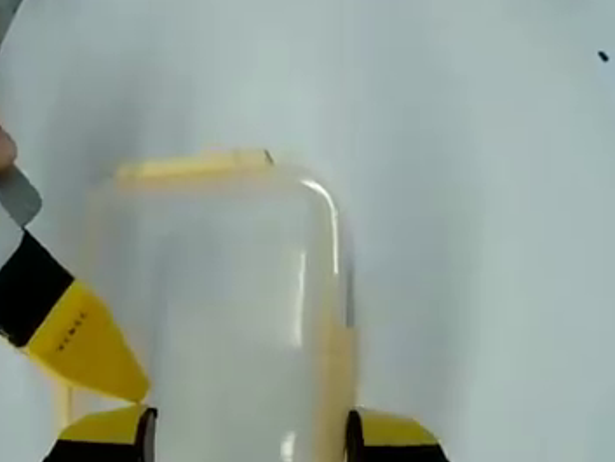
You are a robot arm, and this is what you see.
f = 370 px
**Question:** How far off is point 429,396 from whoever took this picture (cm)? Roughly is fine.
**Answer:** Approx. 17 cm

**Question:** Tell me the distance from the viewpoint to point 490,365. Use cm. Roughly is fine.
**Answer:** Approx. 17 cm

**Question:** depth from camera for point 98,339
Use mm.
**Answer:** Approx. 104 mm

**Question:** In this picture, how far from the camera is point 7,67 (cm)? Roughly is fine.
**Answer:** Approx. 26 cm

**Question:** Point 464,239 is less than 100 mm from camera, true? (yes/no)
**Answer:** No

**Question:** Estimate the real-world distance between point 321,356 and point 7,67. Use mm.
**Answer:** Approx. 403 mm

